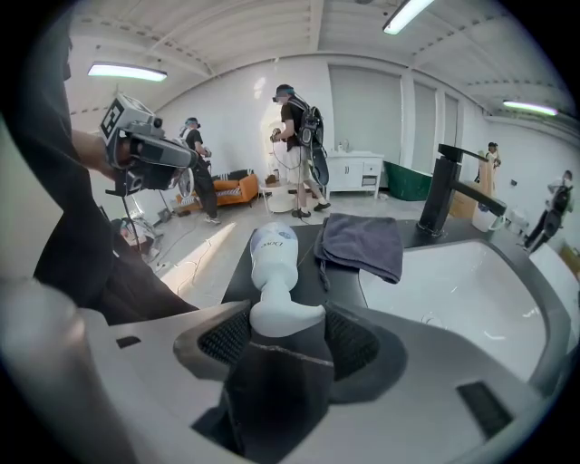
**Find the depth of the spot at pixel [371, 185]. (Unit: m) Format: JSON**
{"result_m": 2.24}

**The bottle and the spot at pixel [316, 201]: which one is nearer to the camera? Format: JSON**
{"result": "bottle"}

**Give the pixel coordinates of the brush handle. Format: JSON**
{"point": null}

**The spot at pixel [252, 164] — depth, in m? Format: JSON**
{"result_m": 2.57}

